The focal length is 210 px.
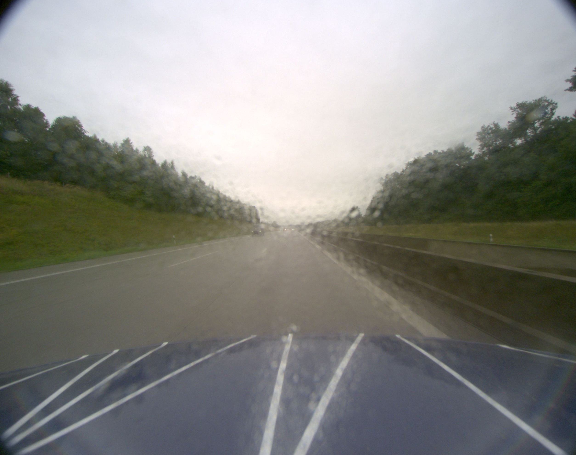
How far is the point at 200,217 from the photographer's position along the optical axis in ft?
172

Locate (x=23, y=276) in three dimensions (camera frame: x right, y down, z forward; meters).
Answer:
(-10.79, 1.99, 8.67)

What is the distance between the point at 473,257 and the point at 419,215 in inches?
2456

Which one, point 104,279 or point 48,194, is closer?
point 104,279

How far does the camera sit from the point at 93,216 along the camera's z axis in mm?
22392

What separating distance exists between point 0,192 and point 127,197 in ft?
47.5

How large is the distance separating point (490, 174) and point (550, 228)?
23951 millimetres

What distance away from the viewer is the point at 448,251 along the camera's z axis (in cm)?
750

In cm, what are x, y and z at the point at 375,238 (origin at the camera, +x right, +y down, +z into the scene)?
(603, 78, 1423)

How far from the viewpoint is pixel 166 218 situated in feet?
117

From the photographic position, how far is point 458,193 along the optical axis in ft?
174

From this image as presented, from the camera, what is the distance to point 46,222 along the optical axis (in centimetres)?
1736

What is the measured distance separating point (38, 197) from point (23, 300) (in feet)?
75.6

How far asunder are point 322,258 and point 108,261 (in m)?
12.2

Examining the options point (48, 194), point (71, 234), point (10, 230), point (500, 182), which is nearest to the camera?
point (10, 230)

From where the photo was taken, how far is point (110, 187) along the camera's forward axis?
1288 inches

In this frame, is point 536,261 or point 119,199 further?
point 119,199

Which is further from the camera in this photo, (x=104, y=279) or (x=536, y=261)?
(x=104, y=279)

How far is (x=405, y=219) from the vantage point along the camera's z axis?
7141 centimetres

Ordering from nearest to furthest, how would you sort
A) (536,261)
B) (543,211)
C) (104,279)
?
1. (536,261)
2. (104,279)
3. (543,211)

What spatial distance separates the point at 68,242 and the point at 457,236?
4588 centimetres

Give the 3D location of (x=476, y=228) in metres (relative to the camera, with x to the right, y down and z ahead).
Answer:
(28.65, 0.19, 31.24)

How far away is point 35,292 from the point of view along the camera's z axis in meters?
6.21
